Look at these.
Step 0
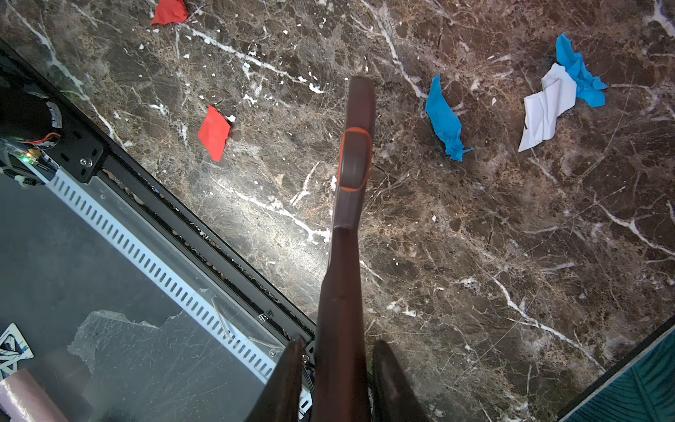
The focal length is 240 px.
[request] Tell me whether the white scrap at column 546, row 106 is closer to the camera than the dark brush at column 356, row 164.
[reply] no
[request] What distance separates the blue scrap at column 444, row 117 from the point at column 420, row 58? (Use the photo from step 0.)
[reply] 7.8 cm
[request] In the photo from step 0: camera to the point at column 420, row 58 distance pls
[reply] 30.6 cm
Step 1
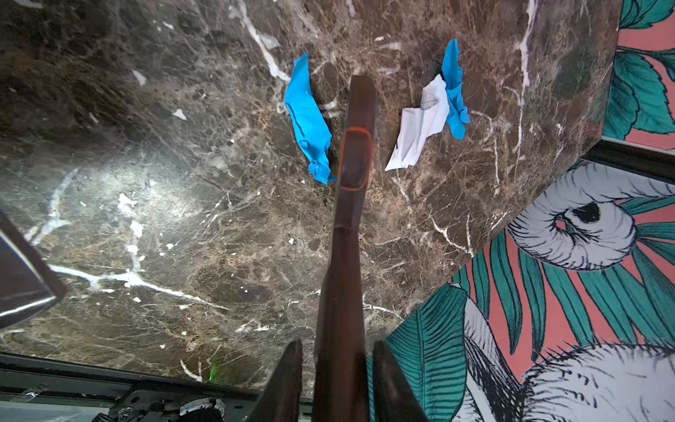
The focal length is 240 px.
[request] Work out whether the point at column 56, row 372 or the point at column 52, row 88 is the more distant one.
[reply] the point at column 56, row 372
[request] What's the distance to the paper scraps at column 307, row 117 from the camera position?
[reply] 20.5 cm
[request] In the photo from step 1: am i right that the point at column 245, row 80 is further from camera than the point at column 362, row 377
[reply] yes
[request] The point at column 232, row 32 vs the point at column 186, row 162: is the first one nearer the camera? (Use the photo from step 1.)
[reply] yes
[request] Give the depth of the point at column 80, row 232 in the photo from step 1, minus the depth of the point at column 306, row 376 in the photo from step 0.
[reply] 11.6 cm
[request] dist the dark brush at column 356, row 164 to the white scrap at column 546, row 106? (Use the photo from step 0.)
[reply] 31.2 cm
